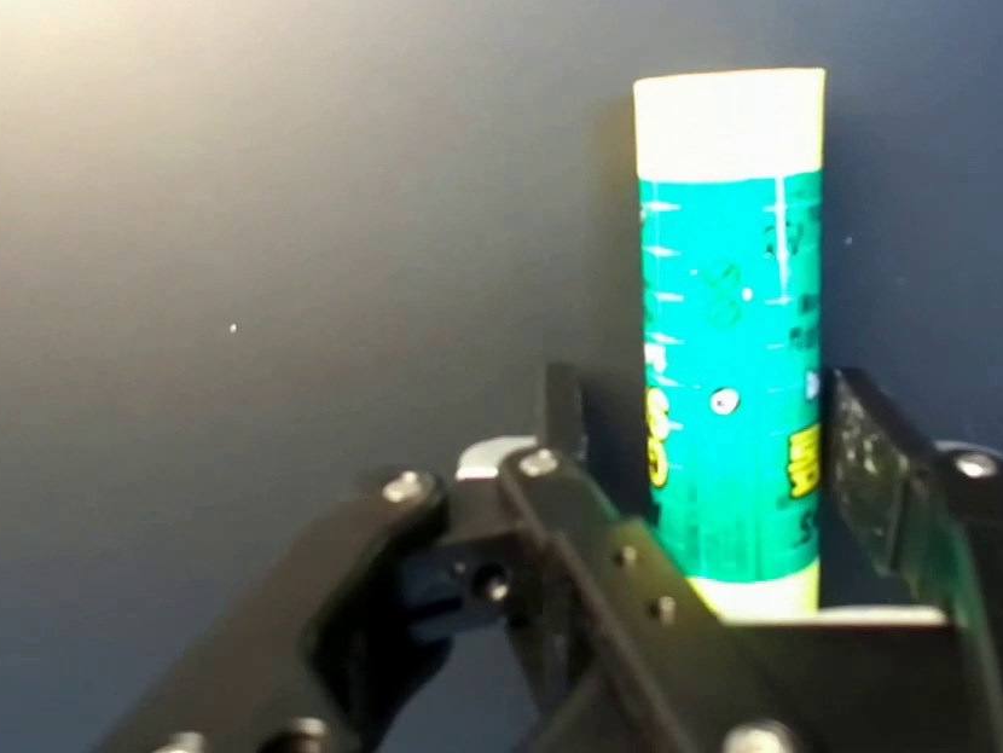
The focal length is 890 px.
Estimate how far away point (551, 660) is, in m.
0.107
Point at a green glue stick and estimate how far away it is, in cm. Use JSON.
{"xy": [728, 126], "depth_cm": 13.4}
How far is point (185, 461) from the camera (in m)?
0.185
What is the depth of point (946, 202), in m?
0.178
